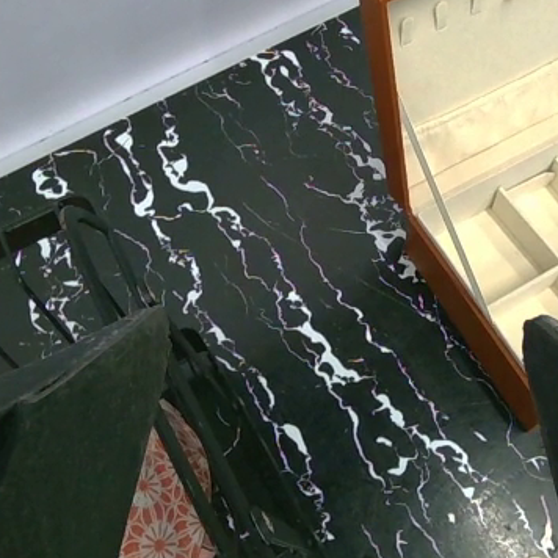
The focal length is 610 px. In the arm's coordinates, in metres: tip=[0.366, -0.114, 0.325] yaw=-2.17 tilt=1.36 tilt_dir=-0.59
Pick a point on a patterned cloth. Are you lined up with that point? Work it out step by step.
Patterned cloth: pixel (166, 547)
Spot straight below the gripper: (361, 492)
Gap right in the picture ≈ -0.055 m
Gap up in the picture ≈ -0.046 m
Picture right, in the arm's axes = (cos(yaw), sin(yaw)) = (cos(-2.17), sin(-2.17)) = (-0.564, -0.826)
Picture up, in the arm's axes = (-sin(yaw), cos(yaw)) = (0.826, -0.564)
Move = gap right · picture right + gap up · picture up = -0.055 · (-0.564, -0.826) + (-0.046) · (0.826, -0.564) = (-0.007, 0.071) m
New position = tip + move = (0.366, -0.114) + (-0.007, 0.071) = (0.359, -0.043) m
Distance to move = √((-0.007)² + 0.071²) = 0.071 m
Lined up (within 0.02 m)? 0.071 ≥ 0.02, so no
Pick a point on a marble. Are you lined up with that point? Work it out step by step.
Marble: pixel (243, 192)
Spot straight below the gripper: (361, 492)
Gap right in the picture ≈ -0.105 m
Gap up in the picture ≈ 0.246 m
Picture right, in the arm's axes = (cos(yaw), sin(yaw)) = (cos(-2.17), sin(-2.17)) = (-0.564, -0.826)
Picture up, in the arm's axes = (-sin(yaw), cos(yaw)) = (0.826, -0.564)
Move = gap right · picture right + gap up · picture up = -0.105 · (-0.564, -0.826) + 0.246 · (0.826, -0.564) = (0.262, -0.052) m
New position = tip + move = (0.366, -0.114) + (0.262, -0.052) = (0.628, -0.166) m
Distance to move = √(0.262² + (-0.052)²) = 0.267 m
Lined up (within 0.02 m)? 0.267 ≥ 0.02, so no
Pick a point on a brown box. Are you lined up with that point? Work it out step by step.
Brown box: pixel (557, 198)
Spot straight below the gripper: (361, 492)
Gap right in the picture ≈ 0.165 m
Gap up in the picture ≈ 0.234 m
Picture right, in the arm's axes = (cos(yaw), sin(yaw)) = (cos(-2.17), sin(-2.17)) = (-0.564, -0.826)
Picture up, in the arm's axes = (-sin(yaw), cos(yaw)) = (0.826, -0.564)
Move = gap right · picture right + gap up · picture up = 0.165 · (-0.564, -0.826) + 0.234 · (0.826, -0.564) = (0.100, -0.268) m
New position = tip + move = (0.366, -0.114) + (0.100, -0.268) = (0.466, -0.382) m
Distance to move = √(0.100² + (-0.268)²) = 0.286 m
Lined up (within 0.02 m)? 0.286 ≥ 0.02, so no
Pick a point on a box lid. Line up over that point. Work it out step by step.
Box lid: pixel (507, 25)
Spot straight below the gripper: (361, 492)
Gap right in the picture ≈ 0.097 m
Gap up in the picture ≈ 0.272 m
Picture right, in the arm's axes = (cos(yaw), sin(yaw)) = (cos(-2.17), sin(-2.17)) = (-0.564, -0.826)
Picture up, in the arm's axes = (-sin(yaw), cos(yaw)) = (0.826, -0.564)
Move = gap right · picture right + gap up · picture up = 0.097 · (-0.564, -0.826) + 0.272 · (0.826, -0.564) = (0.170, -0.234) m
New position = tip + move = (0.366, -0.114) + (0.170, -0.234) = (0.536, -0.348) m
Distance to move = √(0.170² + (-0.234)²) = 0.289 m
Lined up to begin with (within 0.02 m)? 0.289 ≥ 0.02, so no
